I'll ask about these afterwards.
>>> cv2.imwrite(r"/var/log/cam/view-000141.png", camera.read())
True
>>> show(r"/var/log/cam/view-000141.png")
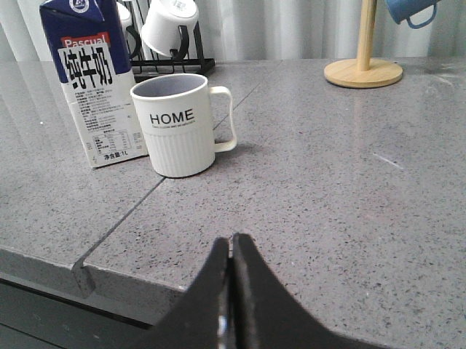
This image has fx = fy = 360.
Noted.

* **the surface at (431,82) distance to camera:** 567 millimeters
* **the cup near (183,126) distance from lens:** 365 millimeters
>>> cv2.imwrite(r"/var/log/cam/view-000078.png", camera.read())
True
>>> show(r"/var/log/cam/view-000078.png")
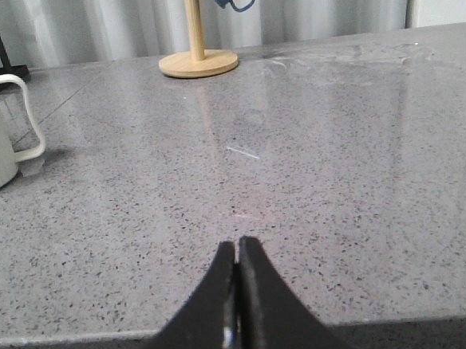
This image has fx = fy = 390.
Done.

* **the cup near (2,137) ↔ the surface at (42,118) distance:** 166 millimeters
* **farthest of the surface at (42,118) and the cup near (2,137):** the surface at (42,118)
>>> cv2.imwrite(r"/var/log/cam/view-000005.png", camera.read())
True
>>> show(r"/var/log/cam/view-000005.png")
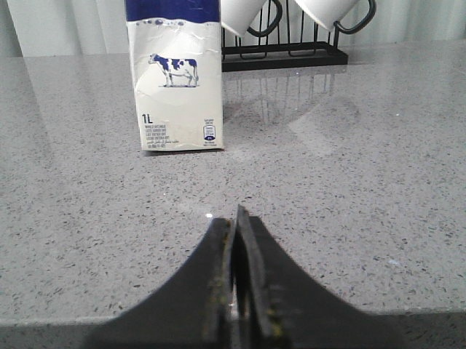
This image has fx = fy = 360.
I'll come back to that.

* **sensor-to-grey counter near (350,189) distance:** 263 millimeters
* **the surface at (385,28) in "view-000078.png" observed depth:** 746 millimeters
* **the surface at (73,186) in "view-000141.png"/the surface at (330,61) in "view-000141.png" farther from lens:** the surface at (330,61) in "view-000141.png"
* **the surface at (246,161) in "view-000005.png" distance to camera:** 306 millimeters
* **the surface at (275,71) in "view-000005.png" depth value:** 575 millimeters
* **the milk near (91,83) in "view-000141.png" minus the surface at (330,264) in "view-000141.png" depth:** 125 millimeters
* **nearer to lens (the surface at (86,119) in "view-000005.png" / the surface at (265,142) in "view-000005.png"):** the surface at (265,142) in "view-000005.png"
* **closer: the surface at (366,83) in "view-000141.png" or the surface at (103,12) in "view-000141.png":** the surface at (103,12) in "view-000141.png"
